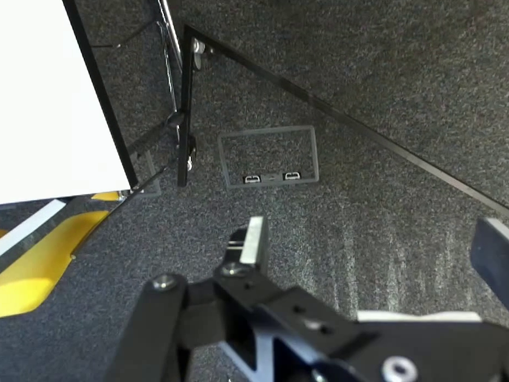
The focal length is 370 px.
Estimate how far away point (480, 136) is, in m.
1.267
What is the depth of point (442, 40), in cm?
114.8
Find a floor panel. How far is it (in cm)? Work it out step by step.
Location: (272, 154)
Opposite edges: (220, 161), (317, 152)
Span in the image = √((317 - 220)² + (161 - 152)²) = 97 px
Physical span ≈ 35.2 cm
Distance = focal length · physical span / span in the image = 370 · 35.2 / 97 = 134.3 cm
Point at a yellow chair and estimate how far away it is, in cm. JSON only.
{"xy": [32, 285], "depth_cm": 68.0}
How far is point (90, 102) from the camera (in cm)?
51.8
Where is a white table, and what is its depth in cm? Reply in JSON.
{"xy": [26, 97], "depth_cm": 52.0}
